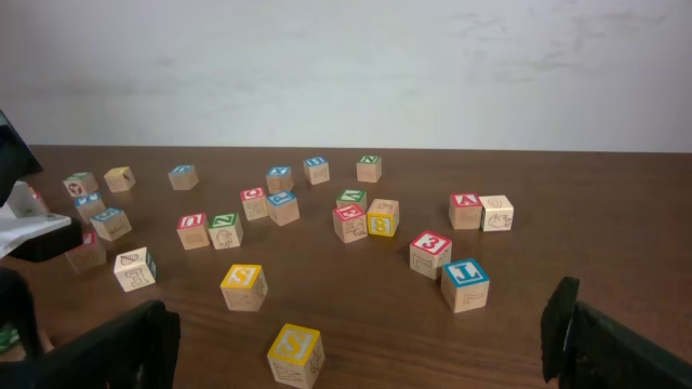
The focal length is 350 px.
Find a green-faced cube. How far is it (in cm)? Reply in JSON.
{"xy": [227, 227], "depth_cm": 40.5}
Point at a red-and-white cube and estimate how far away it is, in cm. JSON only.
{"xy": [430, 246], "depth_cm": 33.7}
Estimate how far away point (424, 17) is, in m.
0.518
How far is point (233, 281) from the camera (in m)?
0.322
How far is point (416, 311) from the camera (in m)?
0.309
